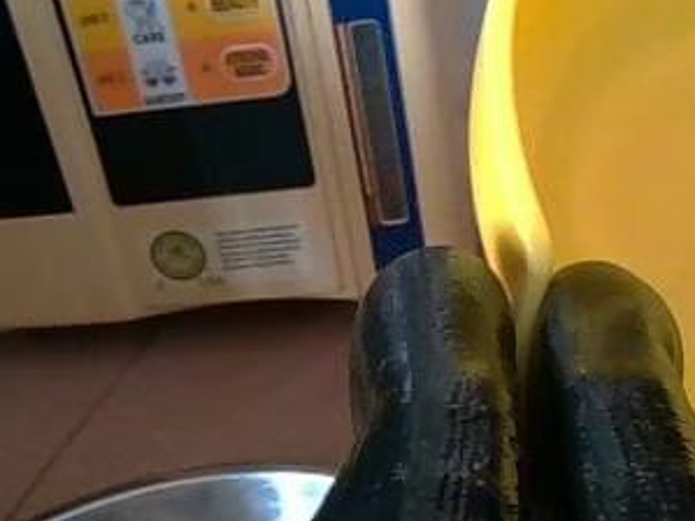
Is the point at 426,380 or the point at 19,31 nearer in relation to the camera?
the point at 426,380

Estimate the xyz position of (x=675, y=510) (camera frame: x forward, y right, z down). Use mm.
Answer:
(60, 22, 17)

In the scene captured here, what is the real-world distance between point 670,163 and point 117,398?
241 mm

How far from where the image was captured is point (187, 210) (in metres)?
0.328

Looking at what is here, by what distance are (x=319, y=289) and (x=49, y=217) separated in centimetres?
9.6

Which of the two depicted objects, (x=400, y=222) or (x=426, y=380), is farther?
(x=400, y=222)

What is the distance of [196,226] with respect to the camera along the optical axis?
1.082ft

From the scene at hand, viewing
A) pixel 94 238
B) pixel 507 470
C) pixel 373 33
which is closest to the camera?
pixel 507 470

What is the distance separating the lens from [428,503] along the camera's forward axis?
0.061 m

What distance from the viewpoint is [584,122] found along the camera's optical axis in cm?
15.2

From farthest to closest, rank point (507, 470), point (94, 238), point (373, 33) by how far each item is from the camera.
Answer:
point (94, 238) > point (373, 33) > point (507, 470)

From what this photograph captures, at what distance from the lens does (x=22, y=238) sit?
0.342m

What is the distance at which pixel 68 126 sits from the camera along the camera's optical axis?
0.321 m

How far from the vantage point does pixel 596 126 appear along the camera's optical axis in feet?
0.500

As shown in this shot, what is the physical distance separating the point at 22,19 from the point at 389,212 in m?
0.132

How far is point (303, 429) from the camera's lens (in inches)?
12.10

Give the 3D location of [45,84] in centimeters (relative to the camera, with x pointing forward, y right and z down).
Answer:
(31.6, -9.7, -5.7)

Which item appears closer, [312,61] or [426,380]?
[426,380]

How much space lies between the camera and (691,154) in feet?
0.511

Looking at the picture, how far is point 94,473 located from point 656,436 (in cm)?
26.6

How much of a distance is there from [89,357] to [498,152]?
297 millimetres

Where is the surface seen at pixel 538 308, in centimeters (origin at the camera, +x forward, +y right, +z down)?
(9.5, 2.0, 0.5)
